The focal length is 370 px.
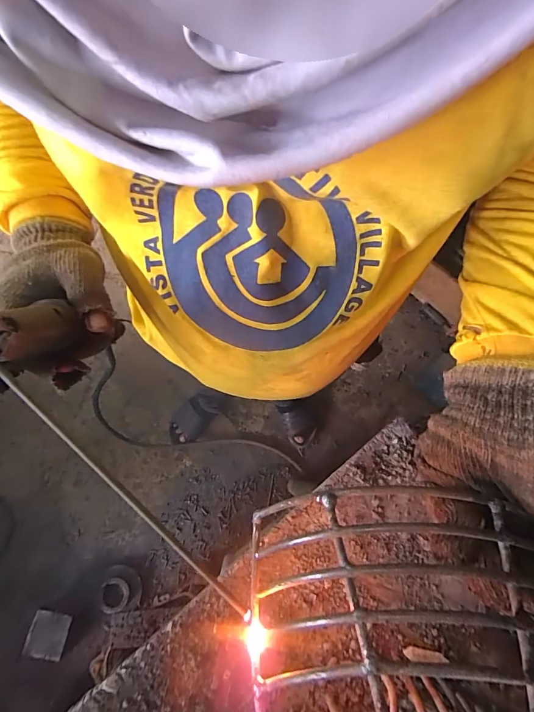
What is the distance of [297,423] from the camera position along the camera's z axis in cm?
118.0

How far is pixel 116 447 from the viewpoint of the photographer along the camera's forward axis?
1222mm

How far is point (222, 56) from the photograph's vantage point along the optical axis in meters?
0.137

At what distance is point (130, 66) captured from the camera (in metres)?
0.133

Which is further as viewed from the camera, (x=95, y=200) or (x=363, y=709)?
(x=363, y=709)

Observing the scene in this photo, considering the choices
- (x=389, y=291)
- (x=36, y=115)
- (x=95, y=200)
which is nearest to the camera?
(x=36, y=115)

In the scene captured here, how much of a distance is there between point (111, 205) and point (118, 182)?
0.101ft

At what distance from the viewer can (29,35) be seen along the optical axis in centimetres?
14.1

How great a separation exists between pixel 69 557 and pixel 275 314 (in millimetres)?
1229

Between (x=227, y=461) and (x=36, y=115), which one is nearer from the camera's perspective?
(x=36, y=115)

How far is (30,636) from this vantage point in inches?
36.17

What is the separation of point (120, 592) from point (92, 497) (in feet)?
0.947

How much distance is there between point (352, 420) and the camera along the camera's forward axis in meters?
1.250

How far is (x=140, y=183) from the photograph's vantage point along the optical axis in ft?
0.703

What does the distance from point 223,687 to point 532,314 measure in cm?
35.5

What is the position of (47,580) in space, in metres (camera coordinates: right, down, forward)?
(-0.676, 0.693, 1.136)

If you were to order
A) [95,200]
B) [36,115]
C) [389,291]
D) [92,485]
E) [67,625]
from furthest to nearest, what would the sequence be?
1. [92,485]
2. [67,625]
3. [389,291]
4. [95,200]
5. [36,115]

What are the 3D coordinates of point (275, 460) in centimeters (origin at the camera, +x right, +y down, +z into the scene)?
(2.7, 34.1, 119.9)

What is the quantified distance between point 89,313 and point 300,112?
0.627 ft

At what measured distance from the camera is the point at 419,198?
0.618 ft

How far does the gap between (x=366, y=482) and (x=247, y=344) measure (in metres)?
0.168

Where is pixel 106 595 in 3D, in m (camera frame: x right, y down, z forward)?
(-0.439, 0.657, 1.010)

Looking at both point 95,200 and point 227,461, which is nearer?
point 95,200
